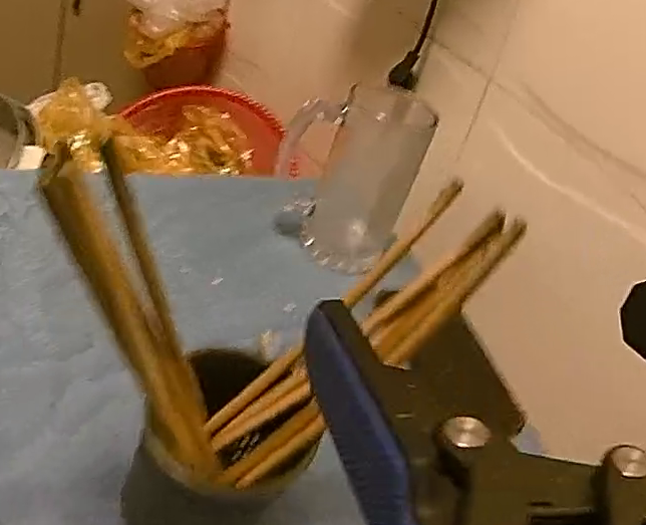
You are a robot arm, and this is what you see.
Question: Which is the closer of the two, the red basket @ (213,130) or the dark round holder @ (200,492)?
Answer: The dark round holder.

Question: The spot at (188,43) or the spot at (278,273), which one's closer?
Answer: The spot at (278,273).

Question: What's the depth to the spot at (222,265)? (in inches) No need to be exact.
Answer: 20 in.

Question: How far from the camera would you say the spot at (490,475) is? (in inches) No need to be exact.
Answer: 3 in.

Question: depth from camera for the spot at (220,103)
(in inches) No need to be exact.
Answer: 38 in.

